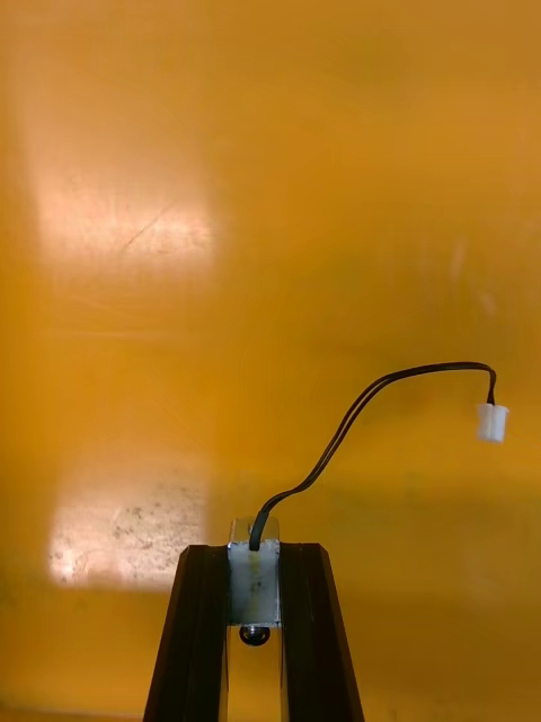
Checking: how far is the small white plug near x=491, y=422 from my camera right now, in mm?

Around 120 millimetres.

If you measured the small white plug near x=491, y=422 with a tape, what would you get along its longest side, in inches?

Around 0.4 inches.

